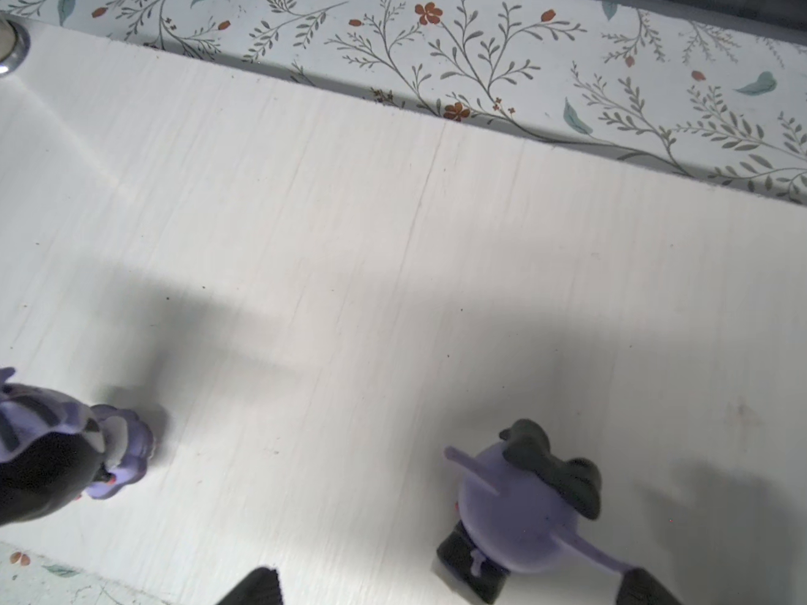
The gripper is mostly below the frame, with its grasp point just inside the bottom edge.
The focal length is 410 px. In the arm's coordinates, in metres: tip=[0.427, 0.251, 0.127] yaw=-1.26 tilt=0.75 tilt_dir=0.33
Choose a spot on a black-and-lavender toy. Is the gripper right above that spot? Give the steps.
Black-and-lavender toy: at (519, 507)
Where the gripper would land: (448, 565)
Gap right in the picture ≈ 0.019 m
Gap up in the picture ≈ 0.016 m
Picture right, in the arm's axes = (cos(yaw), sin(yaw)) = (cos(-1.26), sin(-1.26)) = (0.306, -0.952)
Picture up, in the arm's axes = (-sin(yaw), cos(yaw)) = (0.952, 0.306)
Move = gap right × picture right + gap up × picture up = 0.019 × (0.306, -0.952) + 0.016 × (0.952, 0.306) = (0.021, -0.013) m
Goal = tip + move = (0.427, 0.251) + (0.021, -0.013) = (0.448, 0.238) m
Length of the move = √(0.021² + (-0.013)²) = 0.025 m
Lined up (within 0.02 m)? 0.025 ≥ 0.02, so no
